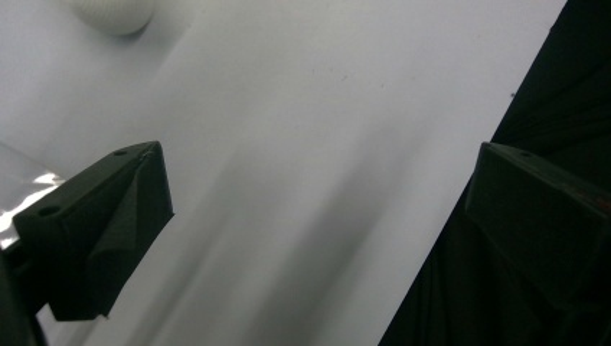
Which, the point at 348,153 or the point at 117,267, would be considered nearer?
the point at 117,267

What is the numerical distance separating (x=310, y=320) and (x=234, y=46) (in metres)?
0.11

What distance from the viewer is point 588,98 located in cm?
20.5

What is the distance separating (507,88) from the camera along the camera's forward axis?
0.459 feet

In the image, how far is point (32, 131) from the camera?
108 mm

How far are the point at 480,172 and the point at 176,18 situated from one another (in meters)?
0.12

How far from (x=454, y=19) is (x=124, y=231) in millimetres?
147

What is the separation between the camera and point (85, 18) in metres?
0.10

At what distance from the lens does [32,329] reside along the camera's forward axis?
47mm

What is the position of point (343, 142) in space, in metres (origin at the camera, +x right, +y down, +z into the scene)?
(0.015, -0.013, 0.128)

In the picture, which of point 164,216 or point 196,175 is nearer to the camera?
point 164,216

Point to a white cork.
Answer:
[114,12]

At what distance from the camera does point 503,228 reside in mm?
80

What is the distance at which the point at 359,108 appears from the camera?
0.13 metres

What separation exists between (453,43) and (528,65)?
3.8 centimetres

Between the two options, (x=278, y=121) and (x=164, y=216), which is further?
(x=278, y=121)

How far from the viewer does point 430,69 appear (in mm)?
133

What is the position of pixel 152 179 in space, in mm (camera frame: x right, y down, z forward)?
(-40, 2, 80)
